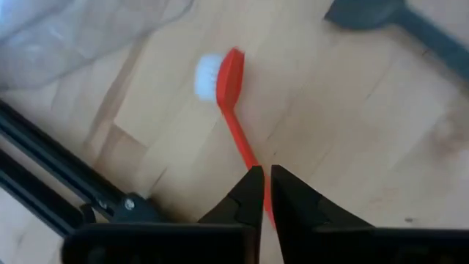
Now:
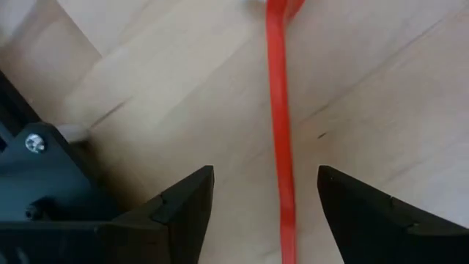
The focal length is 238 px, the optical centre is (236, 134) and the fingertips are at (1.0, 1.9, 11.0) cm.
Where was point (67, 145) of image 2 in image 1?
[146, 201]
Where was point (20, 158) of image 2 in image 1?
[123, 214]
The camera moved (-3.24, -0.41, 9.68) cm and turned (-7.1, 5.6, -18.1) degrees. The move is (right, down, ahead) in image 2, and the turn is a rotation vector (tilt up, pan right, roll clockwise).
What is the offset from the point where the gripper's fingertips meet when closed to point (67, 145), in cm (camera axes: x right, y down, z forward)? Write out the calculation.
Same point in image 1: (146, 201)
Lens distortion: small
Corrected for the turn = (146, 201) rotated by (7.1, -5.6, 18.1) degrees = (108, 137)
Parallax in x = 108 - 67 = 41 px
Pixels from centre = 108 - 236 = -128 px
Depth = (focal length * move right - pixels from centre * move ahead) / parallax = (238 * (-3.24) - (-128) * 9.68) / 41 = (-771.12 - (-1239.04)) / 41 = 467.92 / 41 = 11.4 cm
Right of the camera = (x - centre x) * depth / focal length = (67 - 236) * 11.4 / 238 = -8.1 cm
Down from the camera = (y - centre y) * depth / focal length = (145 - 134) * 11.4 / 238 = 0.5 cm
Offset = (right, down, depth) - fingertips = (-8.1, 0.5, 11.4) - (1.0, 1.9, 11.0) = (-9.1, -1.4, 0.4) cm
Between the fingers? no
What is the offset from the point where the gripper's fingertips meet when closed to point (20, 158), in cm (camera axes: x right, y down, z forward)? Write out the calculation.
Same point in image 1: (123, 214)
Lens distortion: small
Corrected for the turn = (123, 214) rotated by (7.1, -5.6, 18.1) degrees = (81, 143)
Parallax in x = 81 - 20 = 61 px
Pixels from centre = 81 - 236 = -155 px
Depth = (focal length * move right - pixels from centre * move ahead) / parallax = (238 * (-3.24) - (-155) * 9.68) / 61 = (-771.12 - (-1500.4)) / 61 = 729.28 / 61 = 12.0 cm
Right of the camera: about -11.1 cm
Down from the camera: about 1.2 cm
Offset = (right, down, depth) - fingertips = (-11.1, 1.2, 12.0) - (1.0, 1.9, 11.0) = (-12.1, -0.7, 1.0) cm
Between the fingers? no
